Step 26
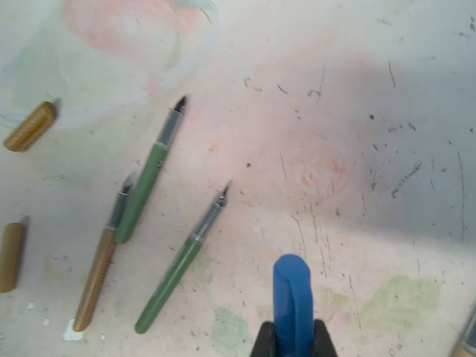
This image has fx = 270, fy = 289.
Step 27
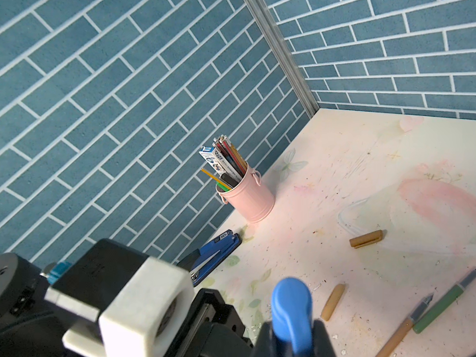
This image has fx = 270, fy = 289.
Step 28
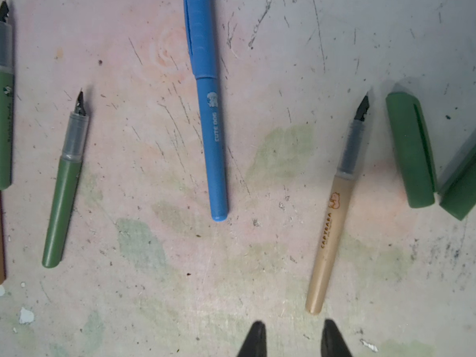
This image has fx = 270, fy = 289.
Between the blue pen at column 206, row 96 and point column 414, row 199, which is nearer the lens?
point column 414, row 199
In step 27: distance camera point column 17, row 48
54.6 cm
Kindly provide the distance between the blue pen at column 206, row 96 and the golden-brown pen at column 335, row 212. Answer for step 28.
9.8 cm
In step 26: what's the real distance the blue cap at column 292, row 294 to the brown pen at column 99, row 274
20.6 cm
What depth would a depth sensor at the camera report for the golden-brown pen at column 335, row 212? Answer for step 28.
14.4 cm
